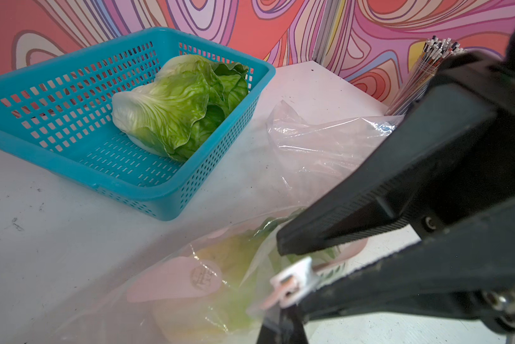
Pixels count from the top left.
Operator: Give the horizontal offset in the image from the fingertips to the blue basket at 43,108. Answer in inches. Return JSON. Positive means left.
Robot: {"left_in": 12.3}
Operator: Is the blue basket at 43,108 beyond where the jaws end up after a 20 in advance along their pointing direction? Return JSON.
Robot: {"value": false}
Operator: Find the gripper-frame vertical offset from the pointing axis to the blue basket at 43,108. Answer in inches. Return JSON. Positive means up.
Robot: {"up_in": 1.9}
